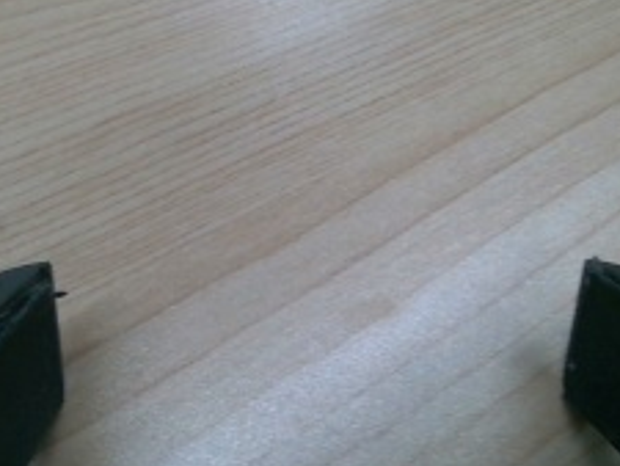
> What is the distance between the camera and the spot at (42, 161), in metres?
0.119
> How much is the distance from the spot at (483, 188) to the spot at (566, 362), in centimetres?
3.7
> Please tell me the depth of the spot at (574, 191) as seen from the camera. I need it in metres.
0.123
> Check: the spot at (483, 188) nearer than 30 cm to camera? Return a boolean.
true
